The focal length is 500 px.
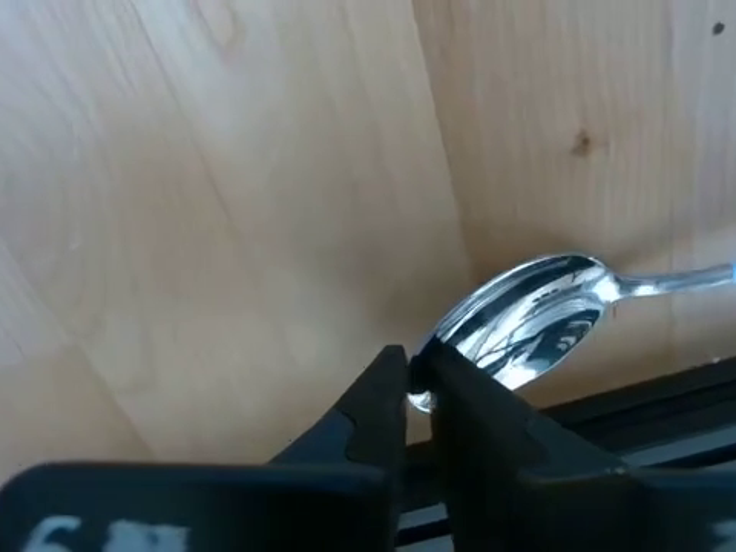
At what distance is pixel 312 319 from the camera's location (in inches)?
4.87

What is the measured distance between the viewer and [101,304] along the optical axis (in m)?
0.115

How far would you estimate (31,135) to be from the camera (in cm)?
9.7

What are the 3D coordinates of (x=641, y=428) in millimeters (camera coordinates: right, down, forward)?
(76, 43, 137)

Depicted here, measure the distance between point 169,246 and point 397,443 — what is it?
7.3 centimetres

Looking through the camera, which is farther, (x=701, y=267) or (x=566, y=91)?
(x=701, y=267)

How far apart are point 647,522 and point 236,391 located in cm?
11.1

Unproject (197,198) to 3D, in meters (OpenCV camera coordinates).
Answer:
(-0.037, -0.017, 0.107)

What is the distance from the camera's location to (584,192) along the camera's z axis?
0.117m

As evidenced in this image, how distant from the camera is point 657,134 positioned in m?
0.113

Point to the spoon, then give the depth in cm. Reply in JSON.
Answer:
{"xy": [535, 319], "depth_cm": 11.1}

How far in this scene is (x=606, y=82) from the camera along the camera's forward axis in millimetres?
106

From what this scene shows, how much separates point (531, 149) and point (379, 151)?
0.113 feet

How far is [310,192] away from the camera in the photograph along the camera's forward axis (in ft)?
0.359

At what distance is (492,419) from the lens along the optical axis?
7.0 cm

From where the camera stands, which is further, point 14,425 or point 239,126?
point 14,425

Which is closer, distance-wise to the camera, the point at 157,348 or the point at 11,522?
the point at 11,522

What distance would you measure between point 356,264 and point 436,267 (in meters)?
0.020
